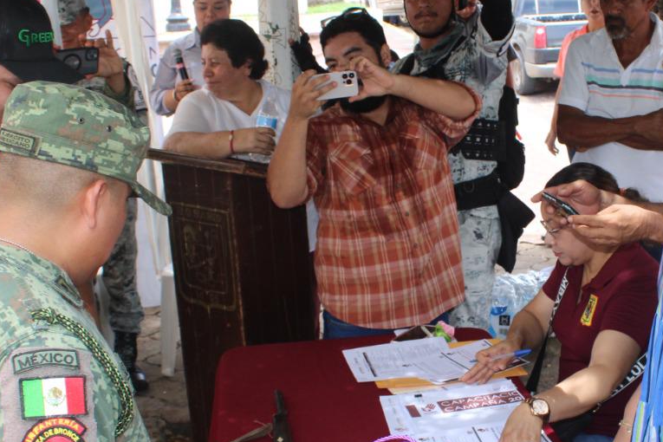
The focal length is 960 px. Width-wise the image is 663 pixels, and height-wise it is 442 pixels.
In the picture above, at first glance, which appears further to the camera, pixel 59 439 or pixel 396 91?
pixel 396 91

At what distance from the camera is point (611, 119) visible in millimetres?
4029

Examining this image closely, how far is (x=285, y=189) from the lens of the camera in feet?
10.6

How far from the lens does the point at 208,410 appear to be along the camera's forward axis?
3.92 metres

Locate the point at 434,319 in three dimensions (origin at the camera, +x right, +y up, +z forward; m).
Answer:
(0.37, -0.35, 3.39)

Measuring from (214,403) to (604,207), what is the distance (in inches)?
49.3

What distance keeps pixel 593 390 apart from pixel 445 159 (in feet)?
4.17

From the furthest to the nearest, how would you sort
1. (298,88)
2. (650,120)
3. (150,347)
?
(150,347) > (650,120) > (298,88)

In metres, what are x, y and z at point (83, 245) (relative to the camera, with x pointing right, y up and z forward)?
(-0.40, -0.04, 1.63)

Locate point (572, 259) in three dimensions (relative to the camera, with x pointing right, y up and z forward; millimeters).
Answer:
(673, -106, 2631)

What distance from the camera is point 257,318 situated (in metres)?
3.78

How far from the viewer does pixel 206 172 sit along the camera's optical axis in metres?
3.69

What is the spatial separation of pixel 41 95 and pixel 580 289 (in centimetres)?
159

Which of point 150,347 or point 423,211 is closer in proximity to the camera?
point 423,211

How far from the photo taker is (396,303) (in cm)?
331

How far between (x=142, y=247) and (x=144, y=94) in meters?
1.02

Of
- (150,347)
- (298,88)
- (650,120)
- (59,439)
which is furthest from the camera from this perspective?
(150,347)

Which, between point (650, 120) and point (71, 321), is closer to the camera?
point (71, 321)

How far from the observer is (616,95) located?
4.06 m

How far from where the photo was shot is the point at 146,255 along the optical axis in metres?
6.73

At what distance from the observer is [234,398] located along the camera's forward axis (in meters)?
2.82

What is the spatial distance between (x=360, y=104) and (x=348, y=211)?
0.36 m

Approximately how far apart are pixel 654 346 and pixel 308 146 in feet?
5.13
